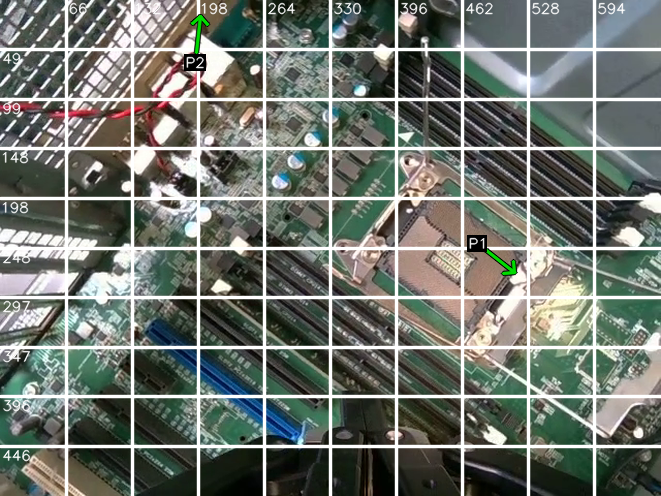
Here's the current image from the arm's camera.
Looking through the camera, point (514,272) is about 0.207 meters away.
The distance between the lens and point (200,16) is 0.185 meters.
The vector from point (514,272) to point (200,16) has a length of 0.196 meters.
